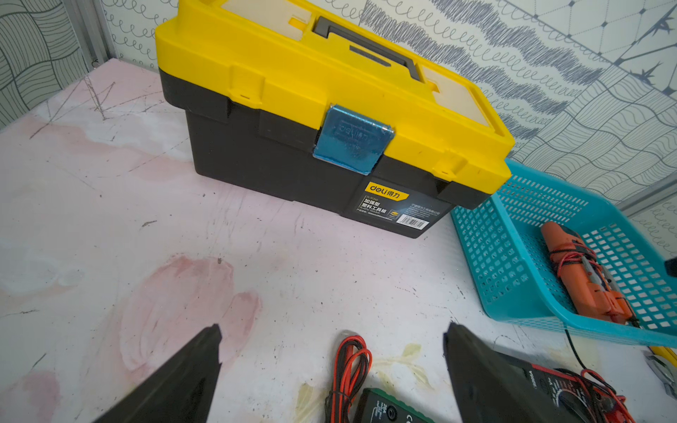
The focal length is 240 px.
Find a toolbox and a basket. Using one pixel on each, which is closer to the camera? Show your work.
Toolbox: at (328, 121), depth ≈ 21.6 cm
Basket: at (523, 294), depth ≈ 27.4 cm
Compare the depths: 21.6 < 27.4
Answer: toolbox
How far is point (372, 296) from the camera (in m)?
0.290
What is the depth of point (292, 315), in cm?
24.7
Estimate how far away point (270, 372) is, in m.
0.213
